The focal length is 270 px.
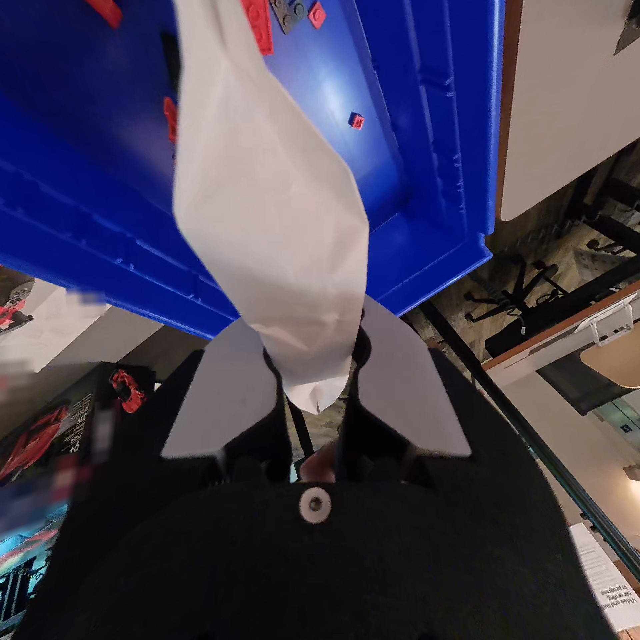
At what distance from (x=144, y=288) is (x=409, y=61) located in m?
0.20

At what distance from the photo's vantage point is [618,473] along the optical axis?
172.71 inches

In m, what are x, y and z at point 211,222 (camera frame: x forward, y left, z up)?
(0.057, 0.023, 0.021)

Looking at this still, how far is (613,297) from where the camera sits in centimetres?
110.0

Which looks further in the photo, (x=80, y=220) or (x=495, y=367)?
(x=495, y=367)

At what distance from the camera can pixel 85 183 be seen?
15.8 cm

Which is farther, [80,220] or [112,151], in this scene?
[112,151]

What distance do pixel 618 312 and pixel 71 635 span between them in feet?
5.83

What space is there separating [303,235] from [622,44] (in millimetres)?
373

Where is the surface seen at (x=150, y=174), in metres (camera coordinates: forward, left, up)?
(0.188, 0.119, 0.102)

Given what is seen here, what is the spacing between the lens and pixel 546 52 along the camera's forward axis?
21.1 centimetres

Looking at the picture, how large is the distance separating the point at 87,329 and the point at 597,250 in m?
3.14

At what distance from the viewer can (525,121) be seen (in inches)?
9.98

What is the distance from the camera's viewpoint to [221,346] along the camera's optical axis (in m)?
0.10

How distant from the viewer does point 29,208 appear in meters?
0.12

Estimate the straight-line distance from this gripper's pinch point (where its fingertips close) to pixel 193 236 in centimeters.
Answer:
9.1

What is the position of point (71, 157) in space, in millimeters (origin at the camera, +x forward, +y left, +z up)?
(158, 146, 96)

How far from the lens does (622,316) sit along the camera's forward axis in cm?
118.4

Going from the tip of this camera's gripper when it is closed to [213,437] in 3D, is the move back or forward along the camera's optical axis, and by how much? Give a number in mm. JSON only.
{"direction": "back", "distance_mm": 79}

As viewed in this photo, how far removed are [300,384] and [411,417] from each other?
0.05 meters

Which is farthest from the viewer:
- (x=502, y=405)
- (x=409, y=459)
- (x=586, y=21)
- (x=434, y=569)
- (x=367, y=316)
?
(x=502, y=405)

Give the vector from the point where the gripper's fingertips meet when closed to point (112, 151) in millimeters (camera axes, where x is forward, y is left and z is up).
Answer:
(28, 132, 98)

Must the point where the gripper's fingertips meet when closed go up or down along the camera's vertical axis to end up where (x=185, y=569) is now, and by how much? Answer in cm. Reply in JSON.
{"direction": "down", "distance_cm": 4.9}

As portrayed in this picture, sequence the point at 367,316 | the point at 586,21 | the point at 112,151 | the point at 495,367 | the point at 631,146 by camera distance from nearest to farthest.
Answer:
the point at 367,316 < the point at 112,151 < the point at 586,21 < the point at 495,367 < the point at 631,146

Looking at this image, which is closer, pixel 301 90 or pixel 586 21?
pixel 301 90

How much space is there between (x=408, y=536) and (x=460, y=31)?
18.5 cm

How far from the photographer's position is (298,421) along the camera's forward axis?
6.387 ft
